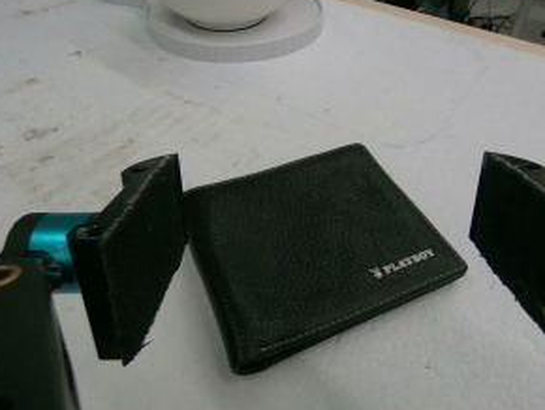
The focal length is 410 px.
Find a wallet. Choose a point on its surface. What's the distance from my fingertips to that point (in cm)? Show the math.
Where the fingertips would meet: at (328, 224), depth ≈ 11.2 cm
Wallet: at (320, 251), depth ≈ 18.6 cm
Ahead = object depth − fingertip depth = 18.6 − 11.2 = 7.4 cm
Right of the fingertips ≈ 0.2 cm
Down from the fingertips ≈ 1.6 cm
Total distance = √(ahead² + right² + down²) = √(7.4² + 0.2² + 1.6²) = 7.6 cm
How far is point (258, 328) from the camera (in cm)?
15.9
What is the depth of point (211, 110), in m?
0.292
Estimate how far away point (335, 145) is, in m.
0.265
